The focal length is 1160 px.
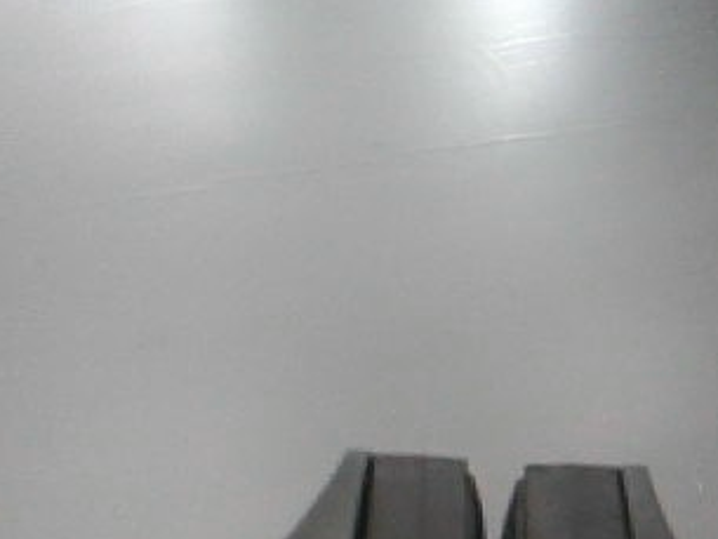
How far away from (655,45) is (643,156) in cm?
35.2

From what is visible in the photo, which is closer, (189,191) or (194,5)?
(189,191)

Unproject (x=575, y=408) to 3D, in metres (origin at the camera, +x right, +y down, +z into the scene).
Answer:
(0.264, 0.170, 1.399)

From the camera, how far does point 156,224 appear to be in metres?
1.749

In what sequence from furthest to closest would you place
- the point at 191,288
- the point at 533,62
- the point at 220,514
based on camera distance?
1. the point at 533,62
2. the point at 191,288
3. the point at 220,514

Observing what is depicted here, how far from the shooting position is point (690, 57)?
197.8cm

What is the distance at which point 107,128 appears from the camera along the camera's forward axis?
1.953 m

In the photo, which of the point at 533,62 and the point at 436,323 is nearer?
the point at 436,323

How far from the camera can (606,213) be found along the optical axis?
167.4cm

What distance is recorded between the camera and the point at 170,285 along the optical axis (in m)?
1.621

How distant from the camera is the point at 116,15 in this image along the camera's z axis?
7.402ft

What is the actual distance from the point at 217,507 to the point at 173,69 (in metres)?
1.010

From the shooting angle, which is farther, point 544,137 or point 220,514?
point 544,137

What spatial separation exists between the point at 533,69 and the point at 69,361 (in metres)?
0.946

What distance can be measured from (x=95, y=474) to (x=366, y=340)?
1.215ft

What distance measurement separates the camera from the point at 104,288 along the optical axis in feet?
5.336

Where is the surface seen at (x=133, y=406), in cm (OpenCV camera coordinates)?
(-27.5, 16.8, 145.7)

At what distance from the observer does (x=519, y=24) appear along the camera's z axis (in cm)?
213.7

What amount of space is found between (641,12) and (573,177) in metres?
0.530

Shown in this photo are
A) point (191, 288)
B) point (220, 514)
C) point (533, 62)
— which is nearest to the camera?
point (220, 514)

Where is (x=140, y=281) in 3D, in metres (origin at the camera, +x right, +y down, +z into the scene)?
(-0.300, 0.016, 1.637)

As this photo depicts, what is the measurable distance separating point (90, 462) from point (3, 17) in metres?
1.194

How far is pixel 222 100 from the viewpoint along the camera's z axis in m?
2.003
